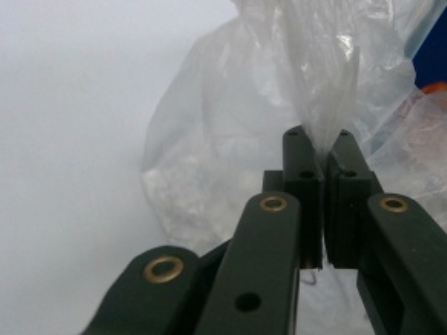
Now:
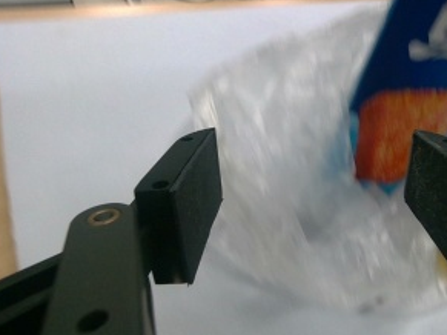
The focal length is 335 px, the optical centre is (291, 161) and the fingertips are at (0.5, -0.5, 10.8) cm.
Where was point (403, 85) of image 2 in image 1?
out of view
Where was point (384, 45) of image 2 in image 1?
[446, 22]
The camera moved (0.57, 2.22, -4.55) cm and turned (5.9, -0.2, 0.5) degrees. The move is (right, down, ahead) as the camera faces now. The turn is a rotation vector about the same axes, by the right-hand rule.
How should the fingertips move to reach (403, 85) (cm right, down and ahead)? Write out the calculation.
Same point in image 1: out of view, so can't triangulate
Estimated depth ≈ 19.4 cm
Right of the camera = (x − centre x) × depth ÷ focal length = (403 − 291) × 19.4 ÷ 335 = 6.5 cm
Down from the camera = (y − centre y) × depth ÷ focal length = (85 − 161) × 19.4 ÷ 335 = -4.4 cm
Offset = (right, down, depth) − fingertips = (6.5, -4.4, 19.4) − (0.5, -0.5, 10.8) = (6.0, -3.9, 8.6) cm
If I closed now, would that point be between the fingertips? no
